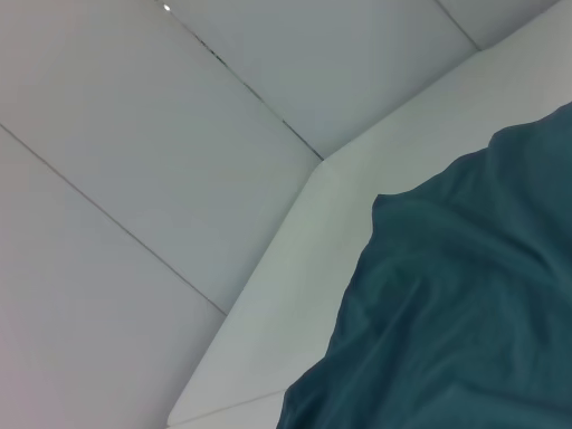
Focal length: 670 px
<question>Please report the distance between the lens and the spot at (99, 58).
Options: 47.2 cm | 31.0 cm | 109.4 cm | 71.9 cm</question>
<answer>109.4 cm</answer>
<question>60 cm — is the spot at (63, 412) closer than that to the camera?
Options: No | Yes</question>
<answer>No</answer>
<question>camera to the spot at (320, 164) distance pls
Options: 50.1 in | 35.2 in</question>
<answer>50.1 in</answer>
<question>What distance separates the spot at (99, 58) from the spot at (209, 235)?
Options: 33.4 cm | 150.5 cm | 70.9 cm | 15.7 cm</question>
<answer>33.4 cm</answer>
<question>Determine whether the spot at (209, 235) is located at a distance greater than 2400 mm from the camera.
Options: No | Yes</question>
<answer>No</answer>
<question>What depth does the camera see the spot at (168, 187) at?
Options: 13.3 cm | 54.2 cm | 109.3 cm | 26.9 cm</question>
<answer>109.3 cm</answer>
